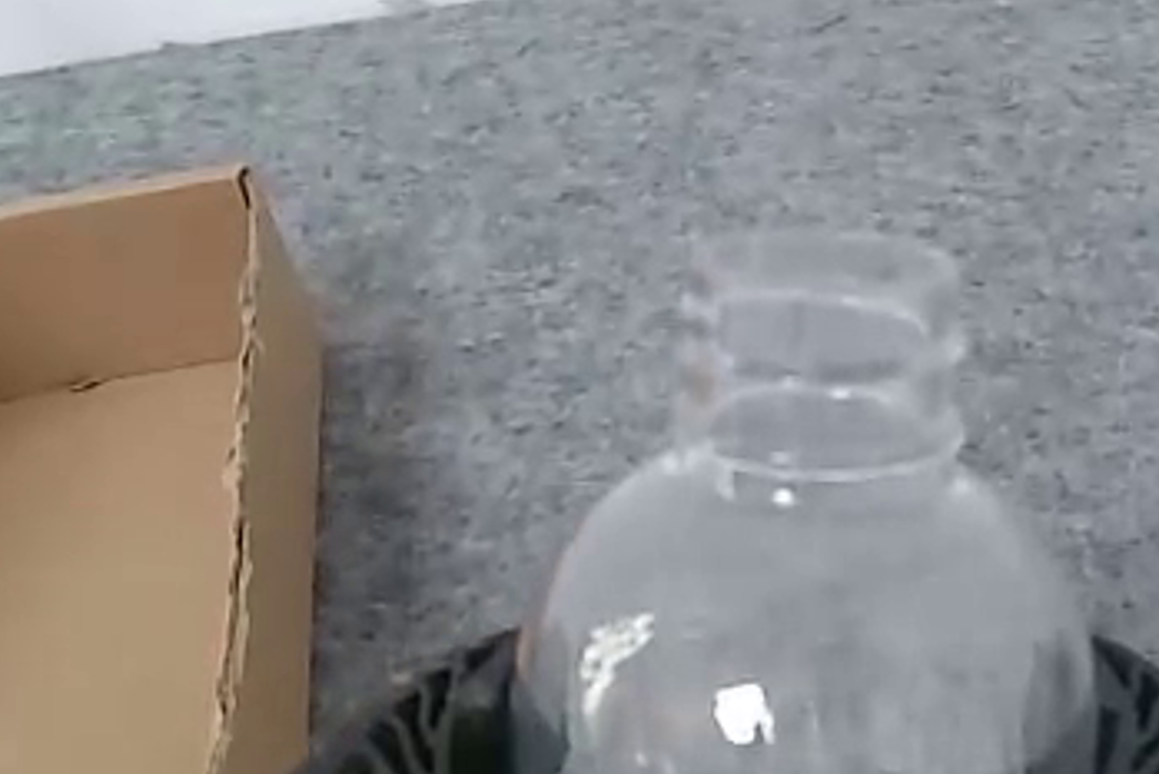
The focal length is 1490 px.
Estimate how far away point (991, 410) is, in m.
0.33
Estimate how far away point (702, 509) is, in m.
0.11
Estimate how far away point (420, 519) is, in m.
0.32
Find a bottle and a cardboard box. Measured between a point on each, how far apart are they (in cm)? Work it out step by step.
Bottle: pixel (802, 699), depth ≈ 10.7 cm
Cardboard box: pixel (48, 400), depth ≈ 35.1 cm
Offset in the image plane ≈ 17.5 cm
Depth offset = 35.1 - 10.7 = 24.4 cm
Straight-line distance = √(offset in the image plane² + depth offset²) = √(17.5² + 24.4²) = 30.0 cm
